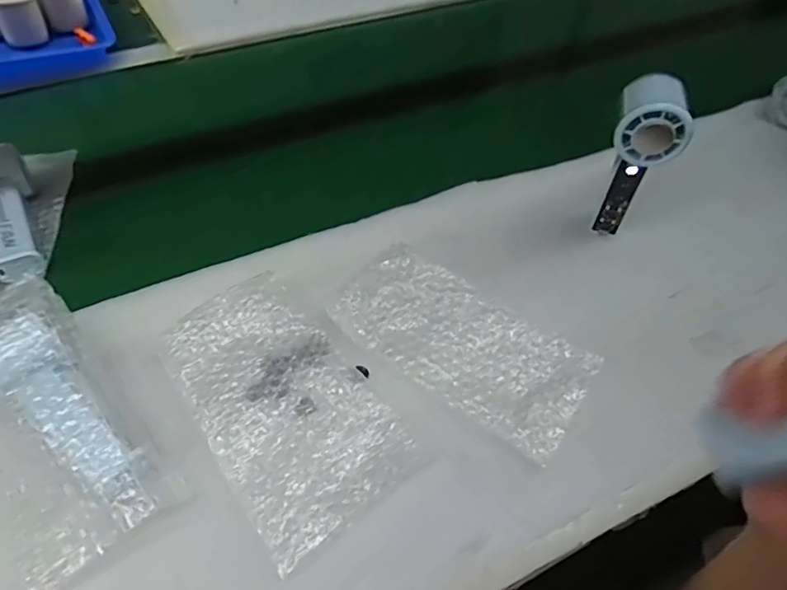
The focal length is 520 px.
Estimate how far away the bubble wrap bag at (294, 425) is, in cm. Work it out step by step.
Opposite edges: (203, 303), (359, 518)
Real size ≈ 20.1 cm
Size in the image = √((359 - 203)² + (518 - 303)²) = 266 px
Depth = focal length × real size / size in the image = 520 × 20.1 / 266 = 39.3 cm
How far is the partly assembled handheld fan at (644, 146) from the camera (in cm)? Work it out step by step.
Opposite edges: (650, 73), (614, 233)
Real size ≈ 15.3 cm
Size in the image = √((650 - 614)² + (233 - 73)²) = 164 px
Depth = focal length × real size / size in the image = 520 × 15.3 / 164 = 48.5 cm
